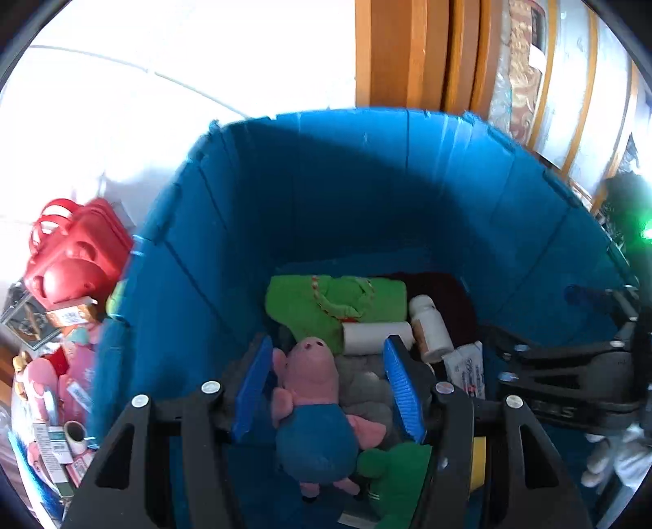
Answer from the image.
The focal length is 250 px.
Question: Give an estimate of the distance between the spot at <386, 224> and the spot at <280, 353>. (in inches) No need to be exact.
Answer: The distance is about 12 inches.

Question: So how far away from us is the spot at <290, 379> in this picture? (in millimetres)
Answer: Depth: 266 millimetres.

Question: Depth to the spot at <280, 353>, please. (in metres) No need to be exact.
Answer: Looks like 0.32 metres.

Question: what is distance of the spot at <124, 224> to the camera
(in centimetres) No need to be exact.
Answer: Approximately 45 centimetres.

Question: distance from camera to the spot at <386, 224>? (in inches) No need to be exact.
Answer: Roughly 18 inches.

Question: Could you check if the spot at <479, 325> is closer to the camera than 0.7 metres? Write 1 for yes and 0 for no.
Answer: 1

